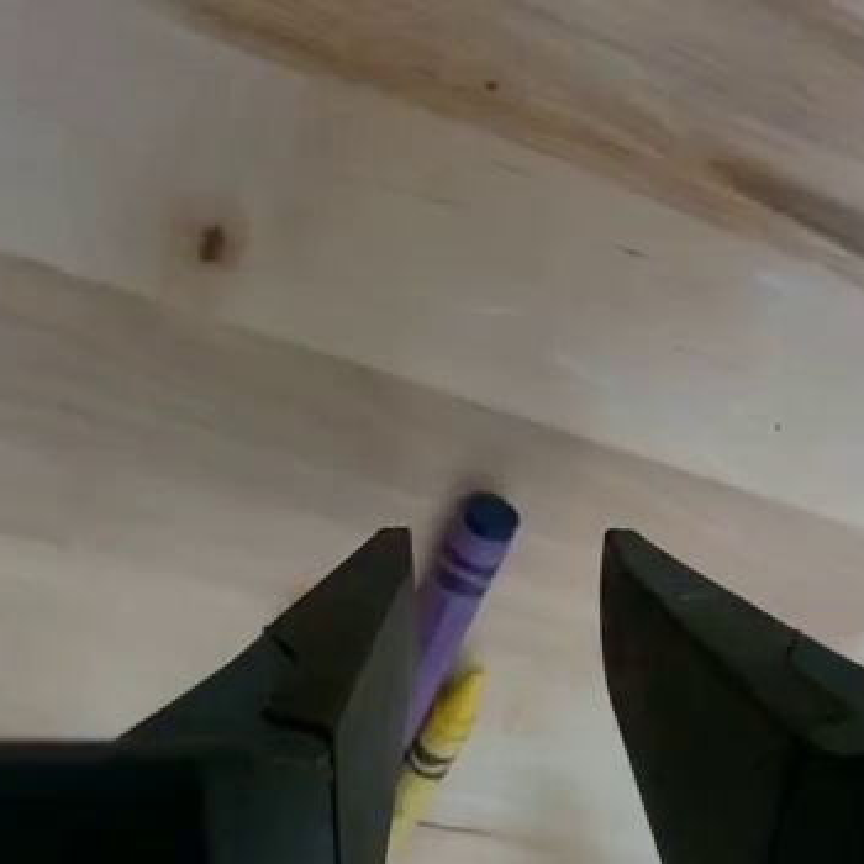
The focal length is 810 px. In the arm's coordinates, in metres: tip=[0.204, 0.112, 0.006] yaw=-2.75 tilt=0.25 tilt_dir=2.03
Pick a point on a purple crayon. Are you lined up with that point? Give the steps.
Purple crayon: pixel (465, 566)
Spot straight below the gripper: (518, 514)
Offset right in the image ~ -0.008 m
Offset up in the image ~ -0.008 m
Image right, in the arm's axes = (cos(yaw), sin(yaw)) = (cos(-2.75), sin(-2.75)) = (-0.924, -0.382)
Image up, in the arm's axes = (-sin(yaw), cos(yaw)) = (0.382, -0.924)
Move = offset right * image right + offset up * image up = -0.008 * (-0.924, -0.382) + (-0.008) * (0.382, -0.924) = (0.004, 0.010) m
Target = tip + move = (0.204, 0.112) + (0.004, 0.010) = (0.208, 0.122) m
Length of the move = sqrt(0.004**2 + 0.010**2) = 0.011 m
Lined up (within 0.02 m)? 0.011 < 0.02, so yes
